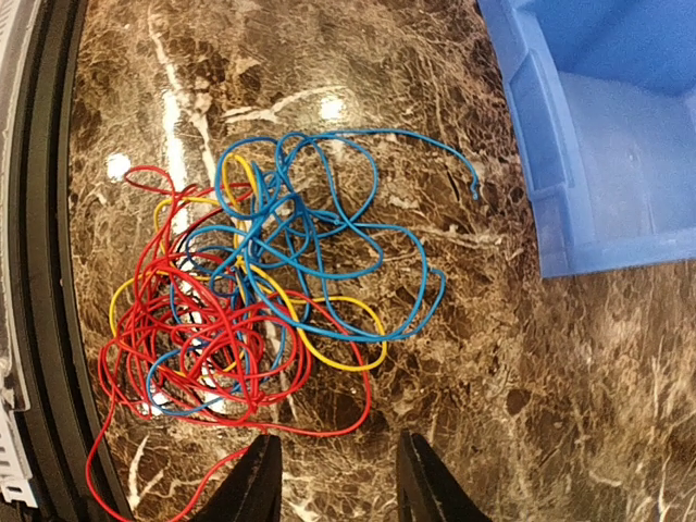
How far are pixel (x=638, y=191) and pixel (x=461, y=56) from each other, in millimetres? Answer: About 156 mm.
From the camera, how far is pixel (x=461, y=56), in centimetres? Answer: About 20.6 cm.
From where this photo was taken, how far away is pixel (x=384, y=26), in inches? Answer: About 8.1 in.
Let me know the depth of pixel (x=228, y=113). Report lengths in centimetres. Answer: About 19.6 cm.
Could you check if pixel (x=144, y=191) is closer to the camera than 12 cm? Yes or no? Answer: No.
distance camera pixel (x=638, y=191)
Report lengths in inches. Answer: About 7.8 in.
